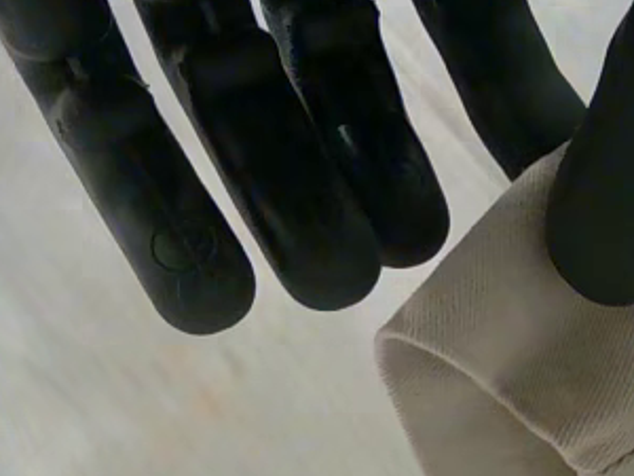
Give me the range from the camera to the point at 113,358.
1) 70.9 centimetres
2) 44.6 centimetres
1)
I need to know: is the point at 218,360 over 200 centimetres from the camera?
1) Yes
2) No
2)
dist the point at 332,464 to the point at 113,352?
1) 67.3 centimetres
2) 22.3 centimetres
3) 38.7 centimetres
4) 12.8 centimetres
2)
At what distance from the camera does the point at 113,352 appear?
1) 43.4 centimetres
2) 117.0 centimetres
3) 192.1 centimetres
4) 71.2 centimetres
4)
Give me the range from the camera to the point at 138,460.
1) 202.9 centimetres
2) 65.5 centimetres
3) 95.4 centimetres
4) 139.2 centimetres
2)
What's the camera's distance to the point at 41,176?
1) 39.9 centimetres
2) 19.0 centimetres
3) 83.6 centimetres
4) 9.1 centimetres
3)
